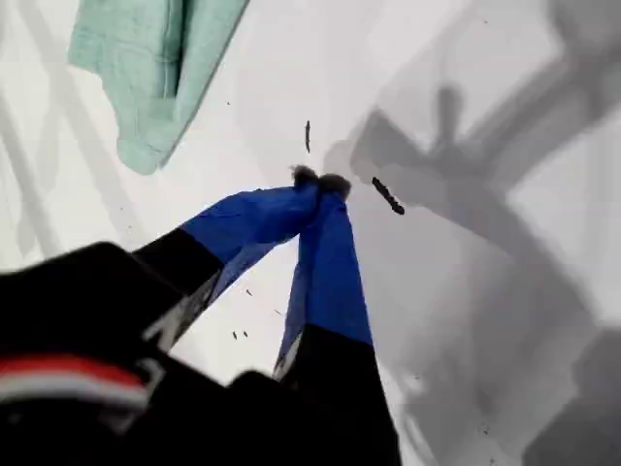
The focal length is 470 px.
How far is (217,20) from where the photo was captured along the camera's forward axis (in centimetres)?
21.9
